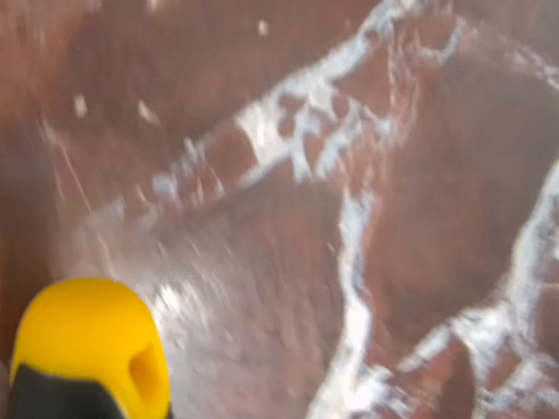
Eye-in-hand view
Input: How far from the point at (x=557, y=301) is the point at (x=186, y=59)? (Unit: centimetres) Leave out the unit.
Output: 13.5
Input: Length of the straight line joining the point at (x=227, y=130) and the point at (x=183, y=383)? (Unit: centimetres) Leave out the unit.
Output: 5.1
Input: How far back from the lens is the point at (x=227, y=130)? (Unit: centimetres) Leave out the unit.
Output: 11.8
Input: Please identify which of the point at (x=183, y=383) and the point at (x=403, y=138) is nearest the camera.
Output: point at (x=183, y=383)
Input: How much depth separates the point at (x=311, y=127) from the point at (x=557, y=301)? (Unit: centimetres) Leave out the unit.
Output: 6.2
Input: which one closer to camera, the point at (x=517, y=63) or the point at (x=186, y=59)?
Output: point at (x=186, y=59)
